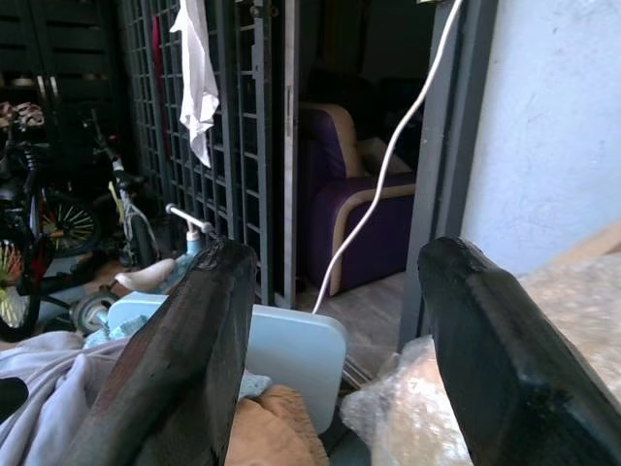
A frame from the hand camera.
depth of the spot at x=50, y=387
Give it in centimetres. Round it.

Around 36 cm.

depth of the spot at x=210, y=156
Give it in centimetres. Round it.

Around 159 cm.

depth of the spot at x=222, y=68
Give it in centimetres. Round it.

Around 133 cm.

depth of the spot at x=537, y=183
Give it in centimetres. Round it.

Around 64 cm.

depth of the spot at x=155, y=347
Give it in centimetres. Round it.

Around 6 cm.

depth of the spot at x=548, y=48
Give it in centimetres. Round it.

Around 59 cm.

